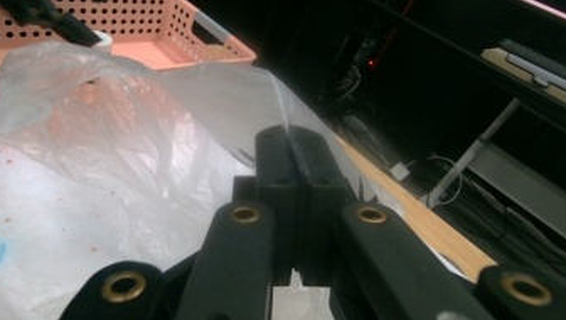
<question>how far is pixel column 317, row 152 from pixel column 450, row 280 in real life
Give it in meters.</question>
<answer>0.046</answer>
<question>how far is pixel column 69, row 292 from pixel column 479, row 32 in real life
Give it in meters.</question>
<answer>1.870</answer>
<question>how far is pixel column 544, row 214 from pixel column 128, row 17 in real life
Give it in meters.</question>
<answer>1.668</answer>
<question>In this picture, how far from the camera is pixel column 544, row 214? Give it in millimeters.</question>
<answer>1525</answer>
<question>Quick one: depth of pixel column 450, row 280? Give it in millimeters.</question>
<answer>58</answer>
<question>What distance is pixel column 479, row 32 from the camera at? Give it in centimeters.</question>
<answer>167.1</answer>
